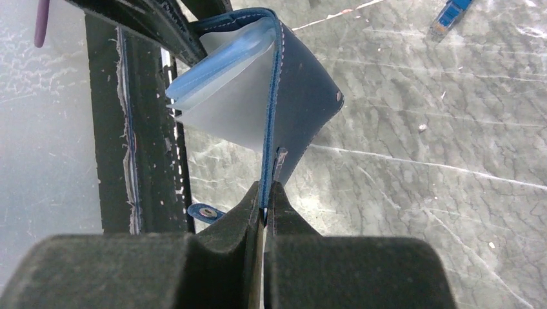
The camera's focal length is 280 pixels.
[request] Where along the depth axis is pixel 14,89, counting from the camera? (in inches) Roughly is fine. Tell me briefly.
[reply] The depth of pixel 14,89 is 16 in.
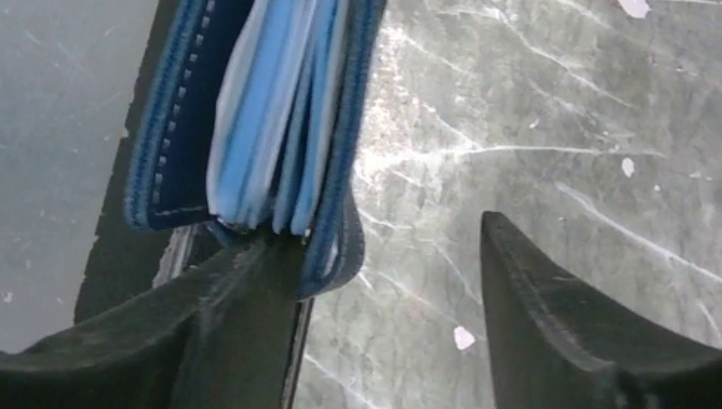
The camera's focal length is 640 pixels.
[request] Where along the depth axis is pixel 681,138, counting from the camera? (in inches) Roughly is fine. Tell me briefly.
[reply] The depth of pixel 681,138 is 11 in.
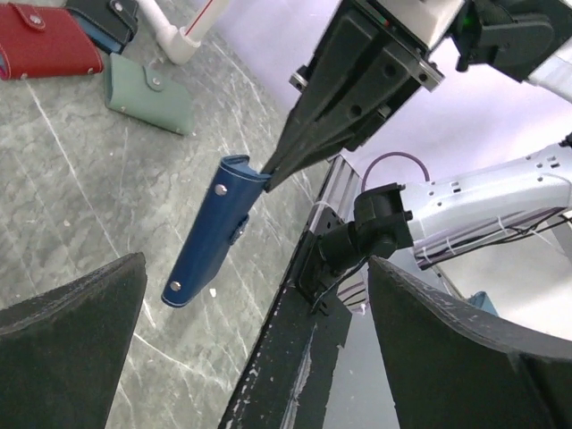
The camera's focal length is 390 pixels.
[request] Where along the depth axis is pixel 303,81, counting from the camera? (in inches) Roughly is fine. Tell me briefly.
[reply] The depth of pixel 303,81 is 12 in.
